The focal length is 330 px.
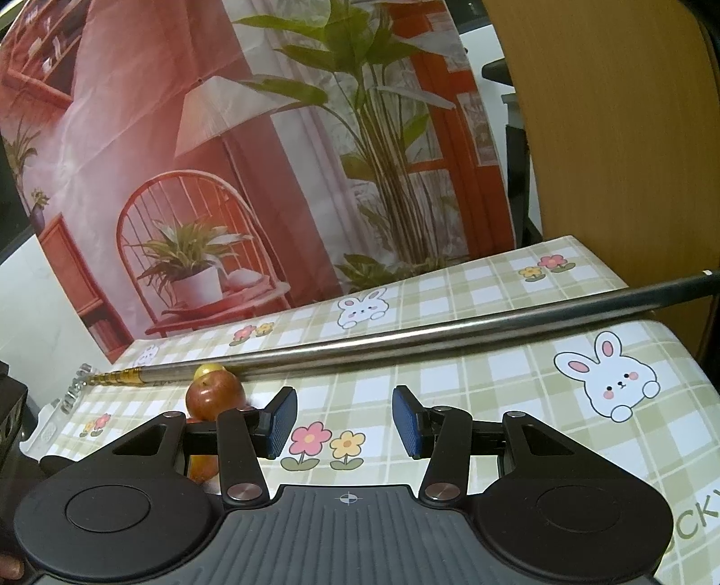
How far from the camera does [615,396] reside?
19.4 cm

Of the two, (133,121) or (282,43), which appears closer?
(282,43)

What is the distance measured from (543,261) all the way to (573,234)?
92 mm

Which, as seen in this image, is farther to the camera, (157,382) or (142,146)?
(142,146)

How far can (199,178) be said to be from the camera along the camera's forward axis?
0.619m

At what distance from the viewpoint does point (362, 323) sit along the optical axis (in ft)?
1.398

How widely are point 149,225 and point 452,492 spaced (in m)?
0.827

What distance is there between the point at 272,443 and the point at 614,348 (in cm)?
29.4

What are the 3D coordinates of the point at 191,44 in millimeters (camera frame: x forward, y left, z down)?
(457, 310, -543)

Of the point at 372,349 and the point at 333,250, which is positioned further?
the point at 333,250

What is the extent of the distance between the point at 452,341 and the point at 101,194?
0.849m

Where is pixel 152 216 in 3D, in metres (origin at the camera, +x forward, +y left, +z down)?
(0.669, 0.450, -0.228)

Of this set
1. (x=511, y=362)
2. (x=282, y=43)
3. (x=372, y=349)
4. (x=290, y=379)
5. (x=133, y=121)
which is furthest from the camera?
(x=133, y=121)

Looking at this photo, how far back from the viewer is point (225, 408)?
31.8 centimetres

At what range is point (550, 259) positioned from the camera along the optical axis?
1.268 ft

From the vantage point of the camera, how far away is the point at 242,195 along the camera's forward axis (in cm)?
63.8

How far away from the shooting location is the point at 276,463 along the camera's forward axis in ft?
0.910

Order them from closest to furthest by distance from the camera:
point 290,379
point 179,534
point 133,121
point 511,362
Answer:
point 179,534, point 511,362, point 290,379, point 133,121

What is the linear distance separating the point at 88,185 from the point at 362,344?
0.810m

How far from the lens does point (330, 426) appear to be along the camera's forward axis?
296mm

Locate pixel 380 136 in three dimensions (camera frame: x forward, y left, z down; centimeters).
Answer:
(55.3, -6.5, -32.5)

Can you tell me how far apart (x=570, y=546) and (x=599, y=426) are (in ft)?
0.707

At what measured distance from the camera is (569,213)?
395 millimetres
